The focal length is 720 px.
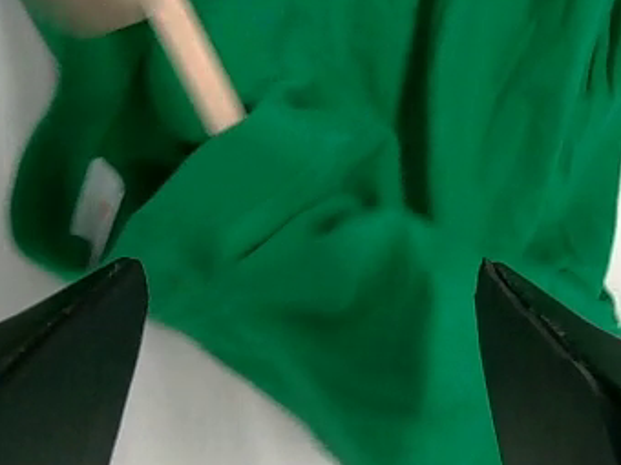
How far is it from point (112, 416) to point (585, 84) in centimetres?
26.7

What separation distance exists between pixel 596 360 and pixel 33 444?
74mm

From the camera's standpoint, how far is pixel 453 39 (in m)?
0.308

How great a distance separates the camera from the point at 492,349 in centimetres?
13.4

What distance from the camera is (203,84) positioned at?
158 mm

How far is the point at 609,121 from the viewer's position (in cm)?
32.5

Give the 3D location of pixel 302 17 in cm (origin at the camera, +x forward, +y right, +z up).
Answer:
(29.5, -0.3, 9.0)

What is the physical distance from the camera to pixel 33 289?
0.315 metres

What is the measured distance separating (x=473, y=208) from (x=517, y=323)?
0.208 metres

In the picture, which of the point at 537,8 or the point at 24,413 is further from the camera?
the point at 537,8

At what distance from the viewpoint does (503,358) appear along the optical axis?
0.124 meters

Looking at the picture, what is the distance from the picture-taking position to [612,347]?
96 millimetres

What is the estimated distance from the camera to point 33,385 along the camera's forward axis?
0.318ft

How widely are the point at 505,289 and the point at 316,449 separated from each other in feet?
0.772

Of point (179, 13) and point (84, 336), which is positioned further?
point (179, 13)

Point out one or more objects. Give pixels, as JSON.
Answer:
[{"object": "white label", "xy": [95, 203]}]

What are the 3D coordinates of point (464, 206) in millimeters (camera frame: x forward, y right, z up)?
(316, 69, 12)

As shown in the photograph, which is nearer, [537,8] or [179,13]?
[179,13]
